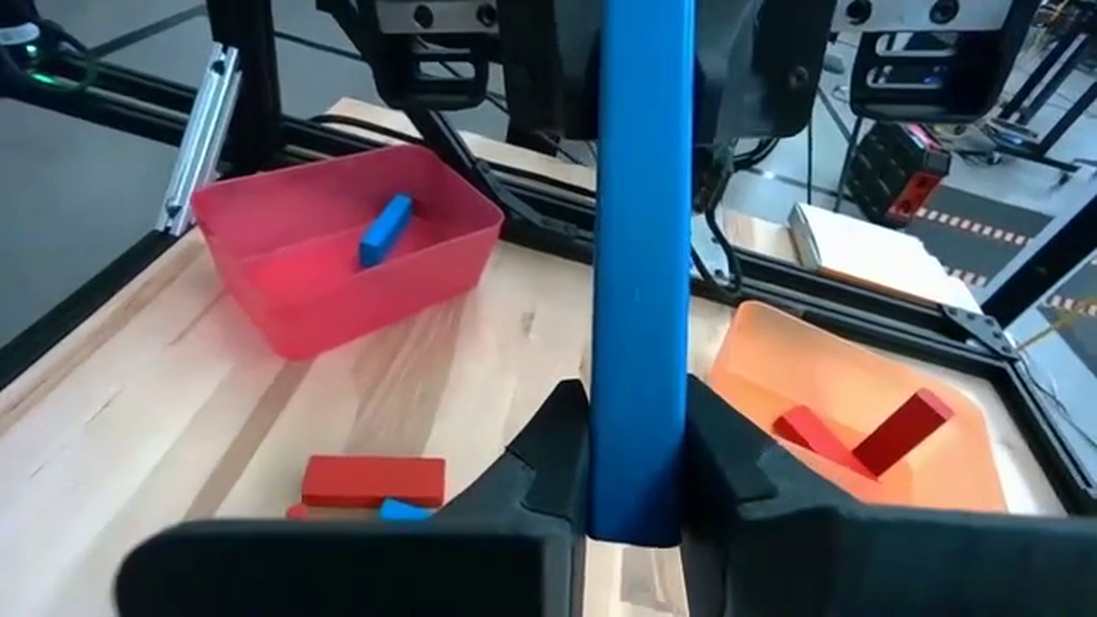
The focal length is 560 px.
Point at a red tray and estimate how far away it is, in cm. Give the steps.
Pixel: (345, 242)
Endpoints: (324, 160), (392, 323)
Size in pixels = sqrt((392 - 324)^2 + (323 - 160)^2) = 177 px
Real size: about 13.8 cm
Depth = focal length * real size / size in pixels = 560 * 13.8 / 177 = 43.7 cm
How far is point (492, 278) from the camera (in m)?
0.475
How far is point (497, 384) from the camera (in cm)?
39.4
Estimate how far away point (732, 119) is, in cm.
13.2
